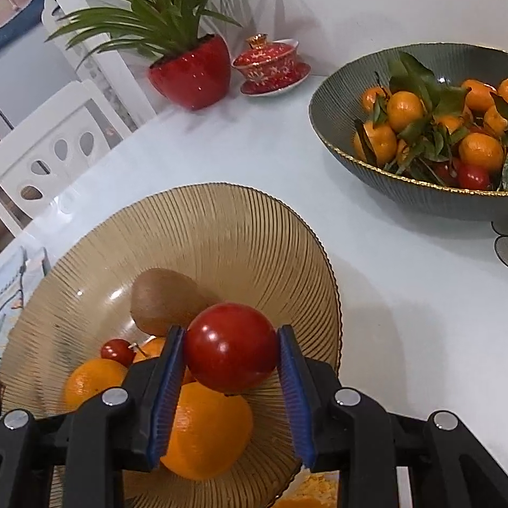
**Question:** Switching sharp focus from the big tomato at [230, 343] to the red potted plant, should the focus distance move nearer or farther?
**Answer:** farther

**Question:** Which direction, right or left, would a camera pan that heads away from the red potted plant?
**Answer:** right

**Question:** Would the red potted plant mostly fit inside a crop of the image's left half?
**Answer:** yes

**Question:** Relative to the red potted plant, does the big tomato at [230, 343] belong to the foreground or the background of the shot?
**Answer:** the foreground

